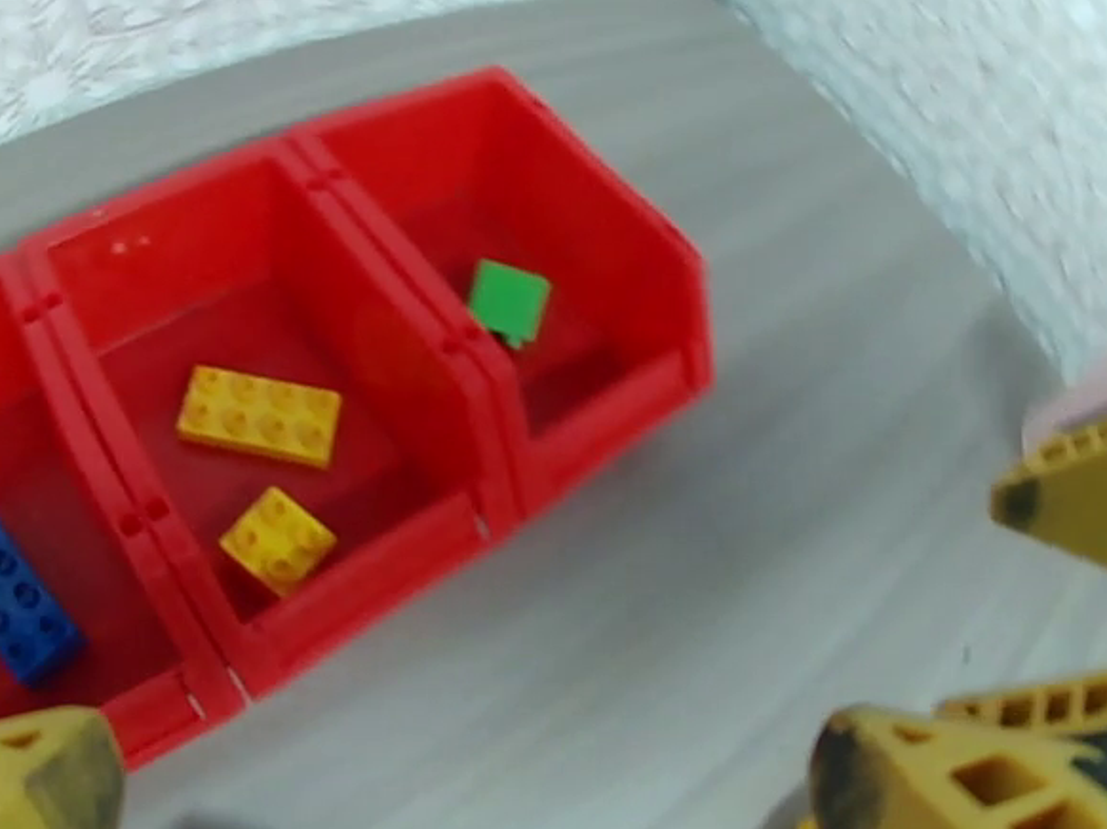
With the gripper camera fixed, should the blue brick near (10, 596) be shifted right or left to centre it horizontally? right
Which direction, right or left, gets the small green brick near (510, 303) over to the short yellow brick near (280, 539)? left
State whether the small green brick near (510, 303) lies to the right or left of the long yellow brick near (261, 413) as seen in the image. right
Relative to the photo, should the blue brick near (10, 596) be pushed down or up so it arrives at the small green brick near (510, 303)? up
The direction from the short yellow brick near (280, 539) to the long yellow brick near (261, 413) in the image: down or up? up
